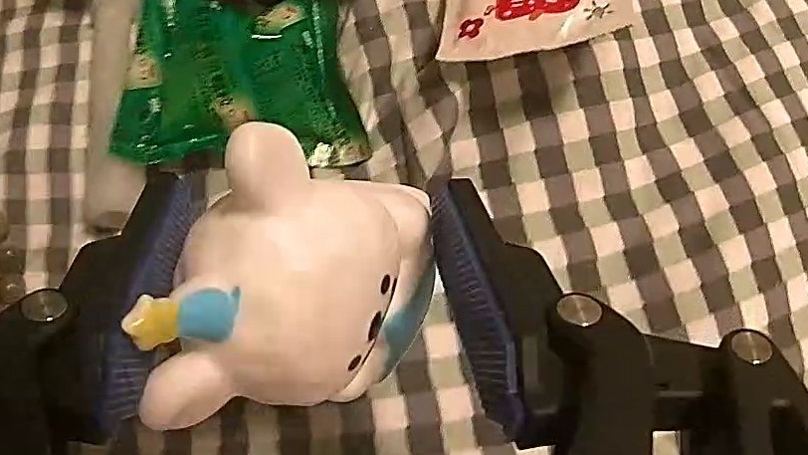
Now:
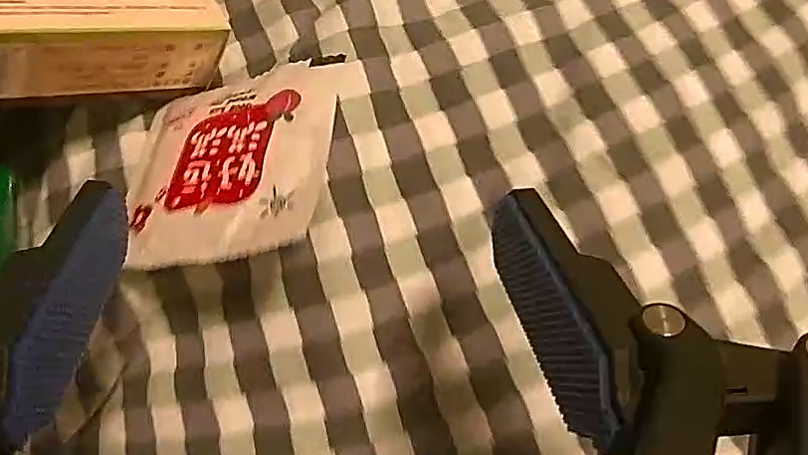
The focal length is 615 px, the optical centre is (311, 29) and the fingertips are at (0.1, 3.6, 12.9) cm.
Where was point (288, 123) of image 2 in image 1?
out of view
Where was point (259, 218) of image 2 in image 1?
[586, 20]
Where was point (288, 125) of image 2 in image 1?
out of view
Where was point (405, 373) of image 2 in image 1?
[708, 145]
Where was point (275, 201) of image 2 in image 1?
[596, 9]
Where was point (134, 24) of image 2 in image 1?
out of view
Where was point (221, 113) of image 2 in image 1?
out of view
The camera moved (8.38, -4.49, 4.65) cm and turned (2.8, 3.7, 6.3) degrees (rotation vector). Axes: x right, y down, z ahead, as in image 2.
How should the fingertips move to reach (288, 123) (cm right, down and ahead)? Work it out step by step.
Same point in image 1: out of view, so can't triangulate
Depth ≈ 14.9 cm
Right of the camera = (x - centre x) * depth / focal length = (288 - 311) * 14.9 / 615 = -0.6 cm
Down from the camera = (y - centre y) * depth / focal length = (123 - 29) * 14.9 / 615 = 2.3 cm
From the fingertips = (right, down, depth) - fingertips = (-0.6, 2.3, 14.9) - (0.1, 3.6, 12.9) = (-0.7, -1.3, 2.0) cm
Is that point where the fingertips would close? no
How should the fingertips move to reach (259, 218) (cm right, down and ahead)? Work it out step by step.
Same point in image 1: (586, 20)
Lens distortion: too large to triangulate
Depth ≈ 13.2 cm
Right of the camera ≈ -1.2 cm
Down from the camera ≈ 4.2 cm
From the fingertips = (right, down, depth) - fingertips = (-1.2, 4.2, 13.2) - (0.1, 3.6, 12.9) = (-1.3, 0.6, 0.3) cm
Is that point where the fingertips would close? yes
